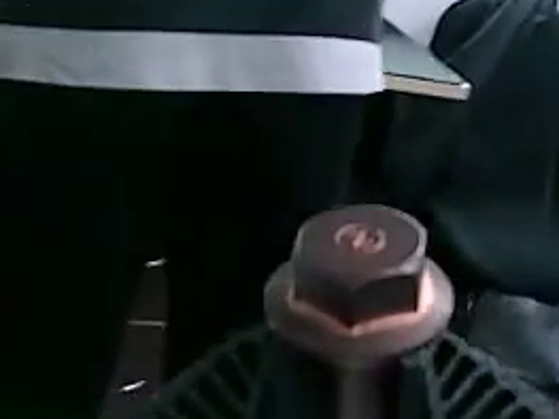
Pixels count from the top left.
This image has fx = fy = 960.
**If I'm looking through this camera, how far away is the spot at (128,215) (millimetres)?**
The depth of the spot at (128,215) is 1000 millimetres.

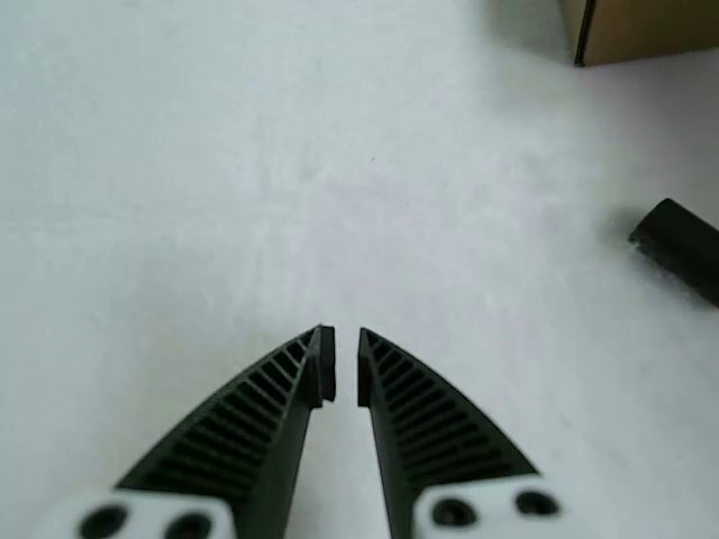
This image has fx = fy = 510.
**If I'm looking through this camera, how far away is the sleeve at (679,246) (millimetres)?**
The depth of the sleeve at (679,246) is 153 millimetres.

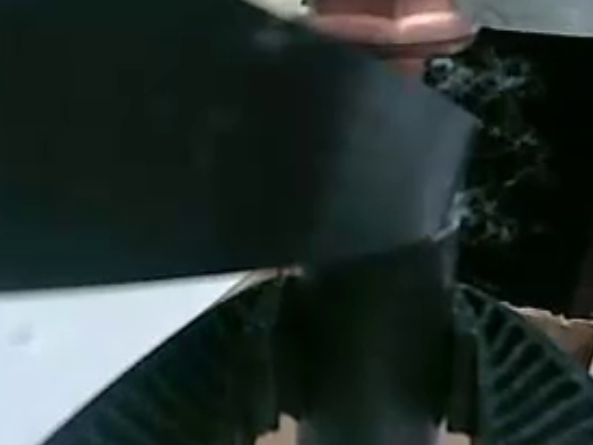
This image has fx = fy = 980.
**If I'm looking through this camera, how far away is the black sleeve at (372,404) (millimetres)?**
The depth of the black sleeve at (372,404) is 133 millimetres.

